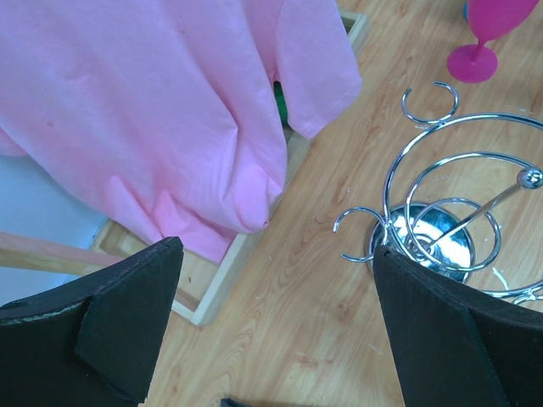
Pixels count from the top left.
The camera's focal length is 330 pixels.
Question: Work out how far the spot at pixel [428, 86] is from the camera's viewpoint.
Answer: The spot at pixel [428, 86] sits about 550 millimeters away.

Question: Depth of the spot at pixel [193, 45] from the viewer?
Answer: That's 305 millimeters.

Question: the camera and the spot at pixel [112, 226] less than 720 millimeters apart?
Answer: Yes

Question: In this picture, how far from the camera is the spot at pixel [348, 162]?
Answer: It's 546 millimeters away.

